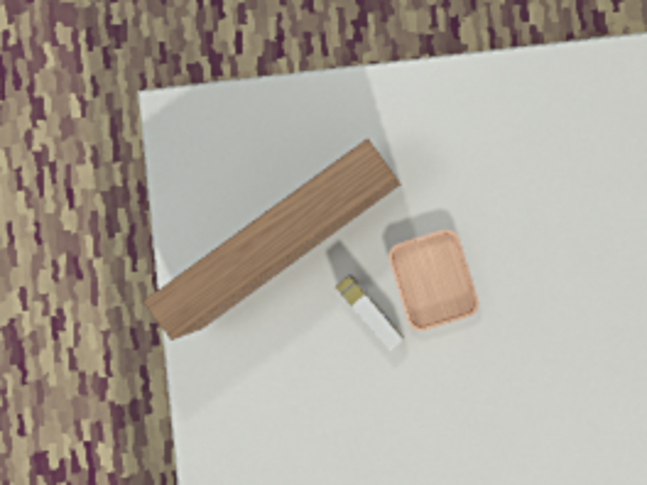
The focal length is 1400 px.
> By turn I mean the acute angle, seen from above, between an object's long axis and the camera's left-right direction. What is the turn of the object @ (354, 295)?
50°.
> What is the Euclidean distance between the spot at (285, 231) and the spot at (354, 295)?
12 cm.
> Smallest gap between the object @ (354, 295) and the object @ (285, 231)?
3 cm.
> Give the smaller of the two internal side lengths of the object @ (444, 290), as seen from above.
5 cm.
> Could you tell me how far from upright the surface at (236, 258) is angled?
90°.
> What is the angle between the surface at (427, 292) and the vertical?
90°.
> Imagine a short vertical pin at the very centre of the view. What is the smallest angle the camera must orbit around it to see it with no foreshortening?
85°.
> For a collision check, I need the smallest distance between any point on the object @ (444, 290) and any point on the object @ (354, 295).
1 cm.
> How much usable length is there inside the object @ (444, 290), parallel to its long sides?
7 cm.
